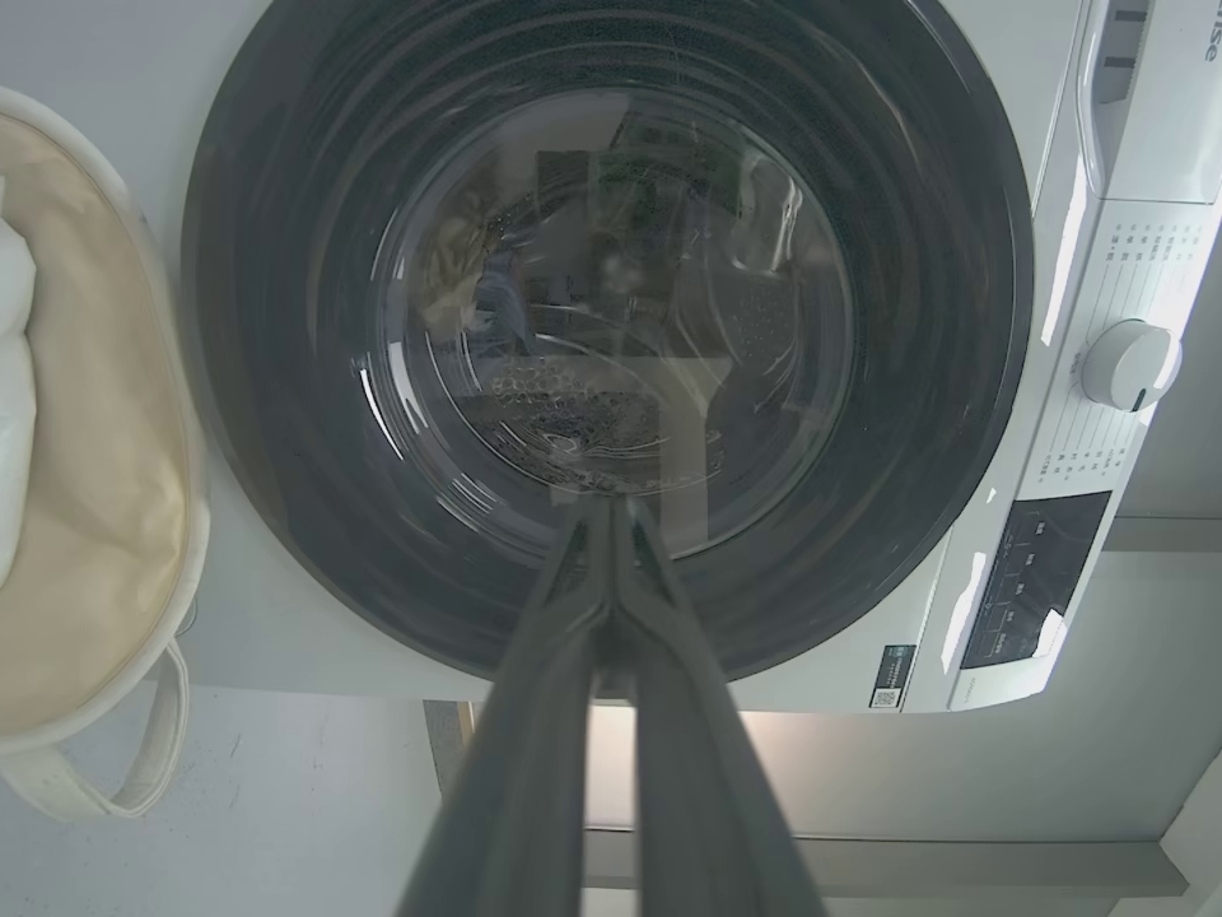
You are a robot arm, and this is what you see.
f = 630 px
The physical width of the control knob at (1129, 364) comes out to 2.1 inches.
